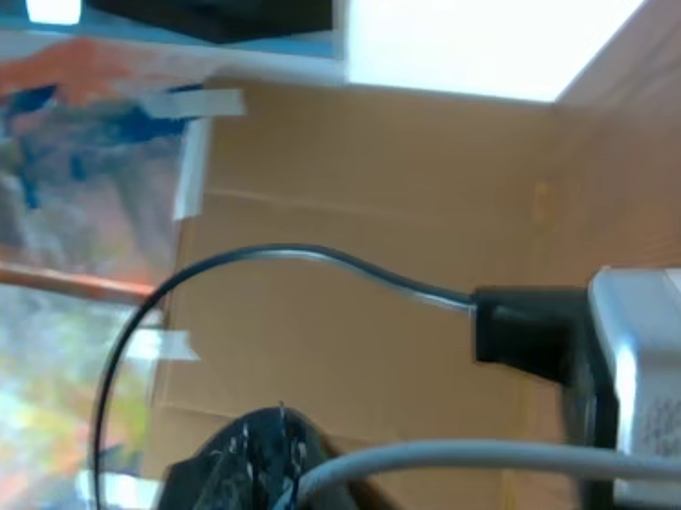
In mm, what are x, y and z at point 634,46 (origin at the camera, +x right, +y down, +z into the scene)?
(349, -251, 772)

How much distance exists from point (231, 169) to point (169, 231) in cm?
15.8

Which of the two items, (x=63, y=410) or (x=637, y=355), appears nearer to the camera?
(x=637, y=355)

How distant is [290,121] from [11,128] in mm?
535

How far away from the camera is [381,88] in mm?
1072

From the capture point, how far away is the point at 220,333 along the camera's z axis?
1.00 meters

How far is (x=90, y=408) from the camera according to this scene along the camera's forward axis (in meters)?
0.99

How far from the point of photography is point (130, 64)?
1.08 metres

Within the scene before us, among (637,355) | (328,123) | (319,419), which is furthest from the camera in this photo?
(328,123)

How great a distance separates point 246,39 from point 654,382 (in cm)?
106.9

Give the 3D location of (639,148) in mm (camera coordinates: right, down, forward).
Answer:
(329, -118, 714)

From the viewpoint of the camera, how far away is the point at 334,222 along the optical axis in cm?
103.4

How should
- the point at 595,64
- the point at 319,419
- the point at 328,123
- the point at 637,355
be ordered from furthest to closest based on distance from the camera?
the point at 328,123
the point at 319,419
the point at 595,64
the point at 637,355

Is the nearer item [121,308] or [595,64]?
[595,64]

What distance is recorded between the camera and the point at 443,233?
1.03 meters

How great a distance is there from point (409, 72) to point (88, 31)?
2.008ft

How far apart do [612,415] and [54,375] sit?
1046 millimetres

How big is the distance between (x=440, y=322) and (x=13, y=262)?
2.524ft

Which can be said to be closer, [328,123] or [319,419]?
[319,419]

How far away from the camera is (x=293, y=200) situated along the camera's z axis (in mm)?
1040

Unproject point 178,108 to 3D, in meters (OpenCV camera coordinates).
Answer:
(-0.300, -0.270, 1.069)

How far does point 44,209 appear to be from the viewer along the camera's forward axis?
103.8 centimetres

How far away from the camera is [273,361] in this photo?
3.277 ft
